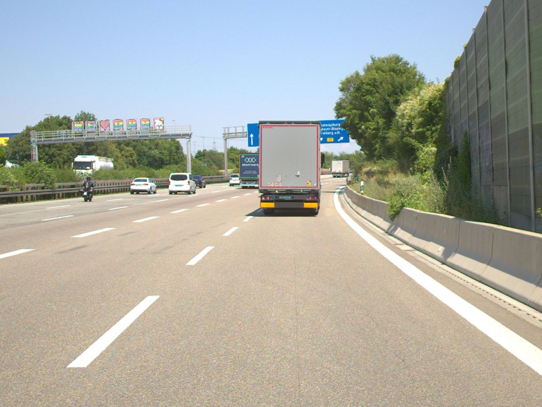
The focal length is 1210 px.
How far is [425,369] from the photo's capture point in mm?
9788

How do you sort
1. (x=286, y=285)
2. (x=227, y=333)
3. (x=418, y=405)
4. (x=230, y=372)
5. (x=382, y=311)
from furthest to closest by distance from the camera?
(x=286, y=285) > (x=382, y=311) > (x=227, y=333) > (x=230, y=372) > (x=418, y=405)

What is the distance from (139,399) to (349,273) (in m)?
11.6

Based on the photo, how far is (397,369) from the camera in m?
9.77

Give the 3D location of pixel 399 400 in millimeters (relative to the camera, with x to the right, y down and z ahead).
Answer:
(888, 1348, 8312)

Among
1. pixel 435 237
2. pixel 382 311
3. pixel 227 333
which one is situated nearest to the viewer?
pixel 227 333

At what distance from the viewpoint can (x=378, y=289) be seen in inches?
658

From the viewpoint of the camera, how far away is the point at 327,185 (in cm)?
4933

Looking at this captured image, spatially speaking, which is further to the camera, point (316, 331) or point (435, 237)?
point (435, 237)

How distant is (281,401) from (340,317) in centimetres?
515

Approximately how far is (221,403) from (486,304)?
286 inches

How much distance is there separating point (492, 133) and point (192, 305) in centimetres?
1772

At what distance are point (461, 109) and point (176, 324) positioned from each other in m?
35.3

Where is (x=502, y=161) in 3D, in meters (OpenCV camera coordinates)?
(5.26, -0.95, 27.32)

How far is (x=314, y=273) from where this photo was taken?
1951cm

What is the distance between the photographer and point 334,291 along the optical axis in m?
16.6

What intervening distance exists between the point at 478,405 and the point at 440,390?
64 cm

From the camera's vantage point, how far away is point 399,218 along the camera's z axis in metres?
37.3

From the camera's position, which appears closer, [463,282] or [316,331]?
[316,331]

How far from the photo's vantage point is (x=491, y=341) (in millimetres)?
11489

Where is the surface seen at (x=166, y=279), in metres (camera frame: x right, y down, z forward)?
(-1.60, 1.15, 18.48)

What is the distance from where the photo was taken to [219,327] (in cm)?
1254

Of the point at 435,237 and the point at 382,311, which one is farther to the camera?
the point at 435,237
